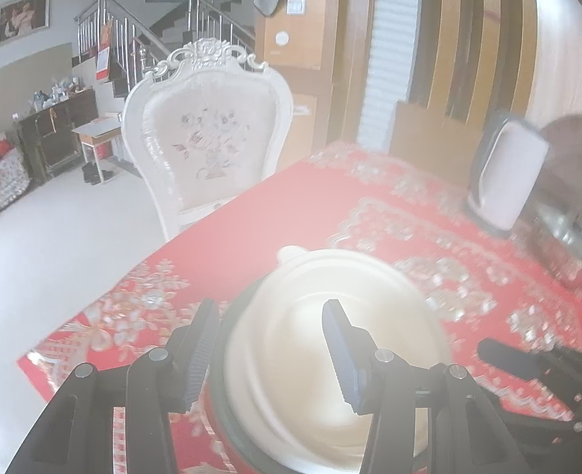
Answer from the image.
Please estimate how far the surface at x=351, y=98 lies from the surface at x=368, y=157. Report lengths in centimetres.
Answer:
51 cm
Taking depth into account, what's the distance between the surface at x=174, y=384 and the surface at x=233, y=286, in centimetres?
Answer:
22 cm
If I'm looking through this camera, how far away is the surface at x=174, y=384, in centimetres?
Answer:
6 cm
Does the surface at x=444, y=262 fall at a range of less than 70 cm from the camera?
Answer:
yes
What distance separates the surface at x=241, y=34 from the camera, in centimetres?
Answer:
240 cm
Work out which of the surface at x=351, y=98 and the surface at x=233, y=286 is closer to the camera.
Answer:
the surface at x=233, y=286
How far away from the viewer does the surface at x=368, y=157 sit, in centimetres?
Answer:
63 cm
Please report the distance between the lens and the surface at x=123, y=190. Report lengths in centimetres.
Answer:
178 cm
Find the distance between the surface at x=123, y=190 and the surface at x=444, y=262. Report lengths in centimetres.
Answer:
217 cm
